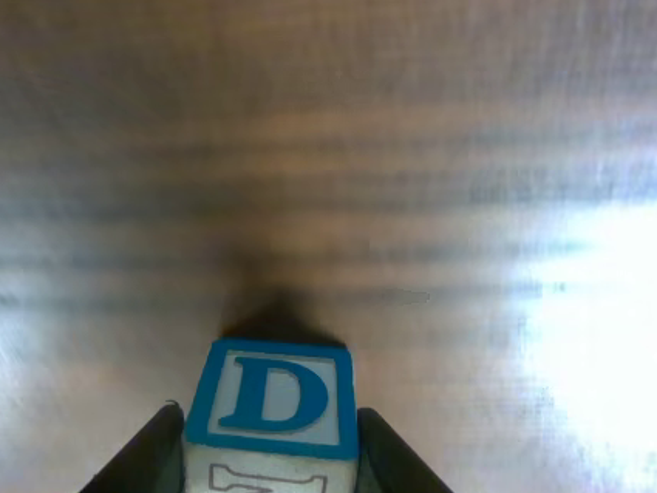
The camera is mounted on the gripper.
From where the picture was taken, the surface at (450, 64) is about 8.2 centimeters away.
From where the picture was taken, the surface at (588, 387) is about 11.1 centimeters away.
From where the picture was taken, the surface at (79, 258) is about 9.6 centimeters away.
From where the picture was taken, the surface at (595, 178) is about 9.1 centimeters away.
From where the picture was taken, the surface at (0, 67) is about 8.0 centimeters away.
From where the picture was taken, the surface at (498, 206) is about 9.3 centimeters away.
